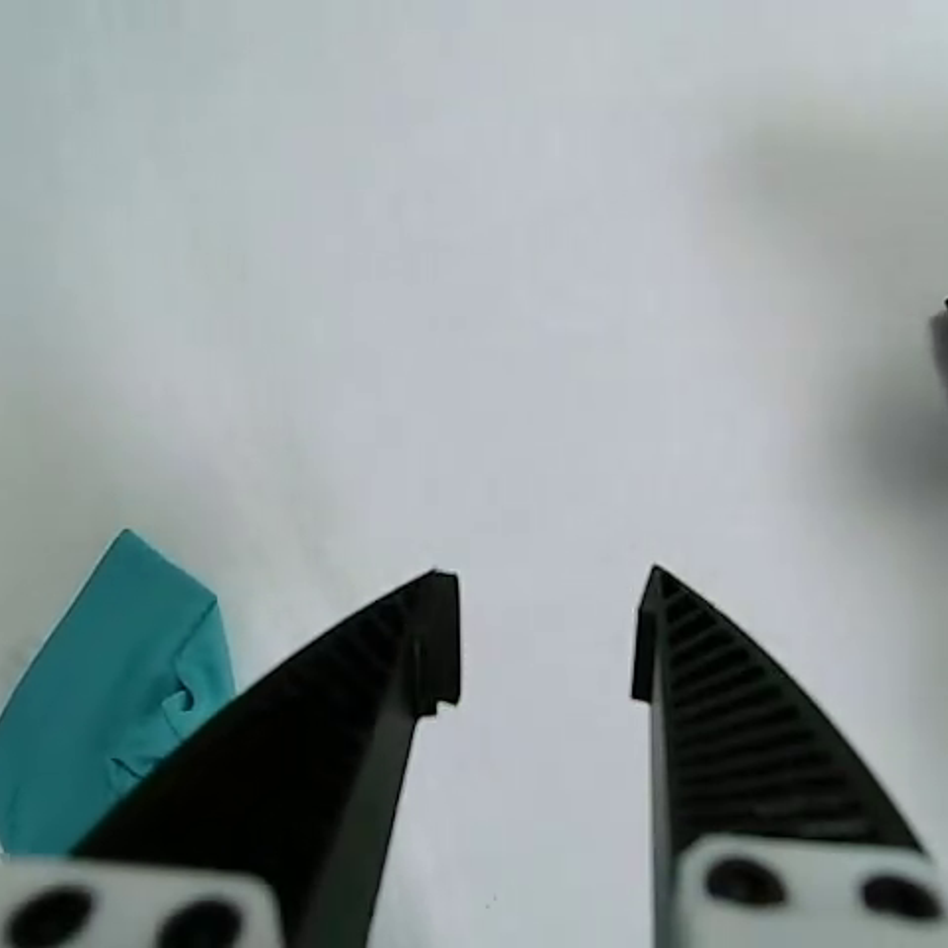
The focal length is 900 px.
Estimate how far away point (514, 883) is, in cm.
29.1
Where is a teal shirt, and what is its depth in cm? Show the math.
Position in the image: (97, 692)
Edges: (6, 852), (198, 584)
Size in pixels = √((198 - 6)² + (852 - 584)²) = 330 px
Real size ≈ 11.9 cm
Depth = focal length · real size / size in pixels = 900 · 11.9 / 330 = 32.5 cm
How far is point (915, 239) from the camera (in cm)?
26.9
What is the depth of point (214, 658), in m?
0.305
